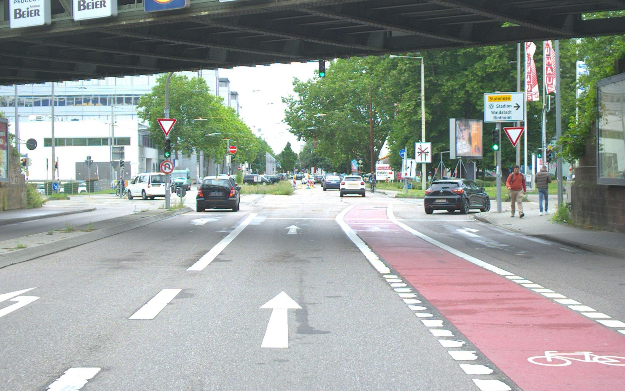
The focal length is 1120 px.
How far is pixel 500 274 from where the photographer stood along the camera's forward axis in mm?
18164

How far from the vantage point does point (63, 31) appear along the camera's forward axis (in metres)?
27.1

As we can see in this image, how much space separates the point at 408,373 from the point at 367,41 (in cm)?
2315

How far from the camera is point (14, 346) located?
9921 mm

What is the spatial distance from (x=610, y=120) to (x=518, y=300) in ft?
56.6

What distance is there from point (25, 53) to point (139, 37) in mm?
6051

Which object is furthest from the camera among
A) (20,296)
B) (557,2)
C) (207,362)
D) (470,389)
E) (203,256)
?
(557,2)

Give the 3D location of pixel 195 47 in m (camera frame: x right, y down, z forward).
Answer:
(-3.49, -4.31, 33.74)

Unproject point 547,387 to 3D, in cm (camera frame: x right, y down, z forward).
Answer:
(176, 145, 831)

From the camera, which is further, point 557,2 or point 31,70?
point 31,70

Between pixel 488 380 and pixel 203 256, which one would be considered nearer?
pixel 488 380

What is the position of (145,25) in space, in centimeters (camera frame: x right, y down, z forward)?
(-379, -379, 2560)

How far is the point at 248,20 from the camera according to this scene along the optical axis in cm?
2671

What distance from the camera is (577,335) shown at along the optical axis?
11.0m

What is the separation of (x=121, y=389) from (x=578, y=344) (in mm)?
4572

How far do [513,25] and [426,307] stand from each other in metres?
18.8

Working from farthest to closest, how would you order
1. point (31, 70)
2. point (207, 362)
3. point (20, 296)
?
point (31, 70), point (20, 296), point (207, 362)

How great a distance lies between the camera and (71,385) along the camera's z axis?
8.08 meters

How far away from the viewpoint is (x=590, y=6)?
26.0 metres

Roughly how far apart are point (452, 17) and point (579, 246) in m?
6.31

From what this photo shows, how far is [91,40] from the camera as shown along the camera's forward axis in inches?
1204

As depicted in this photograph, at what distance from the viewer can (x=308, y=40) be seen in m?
29.0

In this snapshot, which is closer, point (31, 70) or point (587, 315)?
point (587, 315)
